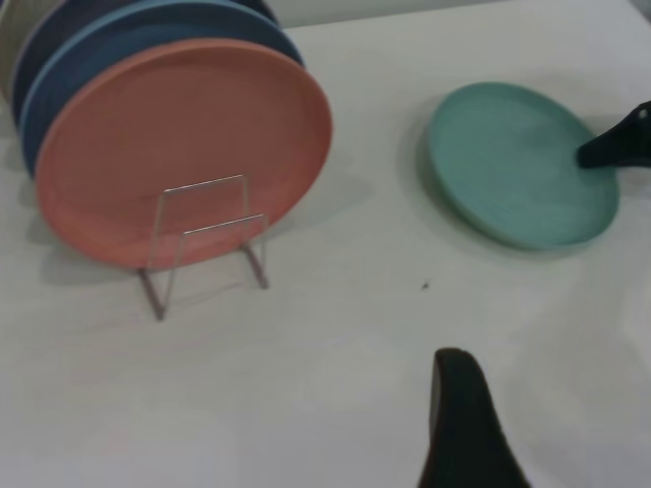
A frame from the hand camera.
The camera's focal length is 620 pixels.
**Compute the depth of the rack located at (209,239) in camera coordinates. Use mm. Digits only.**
491

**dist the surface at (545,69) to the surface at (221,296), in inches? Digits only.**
19.1

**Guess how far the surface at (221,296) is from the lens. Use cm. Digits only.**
48.3

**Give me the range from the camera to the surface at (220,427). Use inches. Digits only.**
16.9

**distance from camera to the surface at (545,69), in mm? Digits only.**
733

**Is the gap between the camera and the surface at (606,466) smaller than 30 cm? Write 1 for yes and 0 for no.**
0

